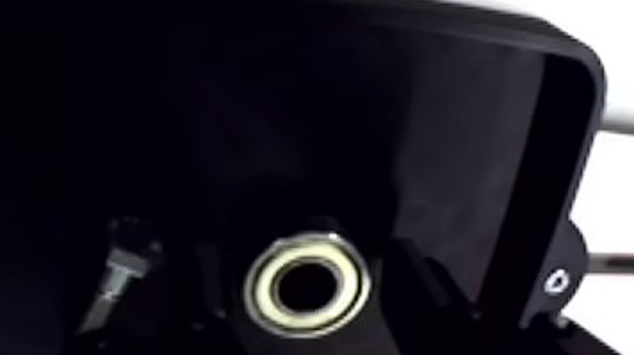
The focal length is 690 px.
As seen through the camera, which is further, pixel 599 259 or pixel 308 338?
pixel 599 259

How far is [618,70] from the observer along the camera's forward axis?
184 millimetres

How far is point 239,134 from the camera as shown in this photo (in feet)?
0.538

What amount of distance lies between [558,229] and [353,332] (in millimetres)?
68

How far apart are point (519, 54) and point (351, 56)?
0.045 m

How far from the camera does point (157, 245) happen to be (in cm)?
16.8

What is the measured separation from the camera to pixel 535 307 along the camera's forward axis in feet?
0.652

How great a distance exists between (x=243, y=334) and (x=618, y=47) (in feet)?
0.446

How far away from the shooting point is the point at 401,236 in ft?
0.614

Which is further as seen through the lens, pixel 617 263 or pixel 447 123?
pixel 617 263

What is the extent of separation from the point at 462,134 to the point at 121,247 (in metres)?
0.091

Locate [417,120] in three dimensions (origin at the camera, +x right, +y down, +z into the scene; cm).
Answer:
(2.6, -1.4, 17.2)

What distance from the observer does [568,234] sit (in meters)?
0.197

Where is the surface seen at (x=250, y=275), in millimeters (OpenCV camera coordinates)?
(-17, 25, 175)

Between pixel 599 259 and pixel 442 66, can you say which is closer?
pixel 442 66

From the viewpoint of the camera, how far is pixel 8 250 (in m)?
0.164

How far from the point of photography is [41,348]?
180mm

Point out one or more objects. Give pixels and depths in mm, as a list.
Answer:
- black tray (146,90): 155 mm
- bearing (308,284): 183 mm
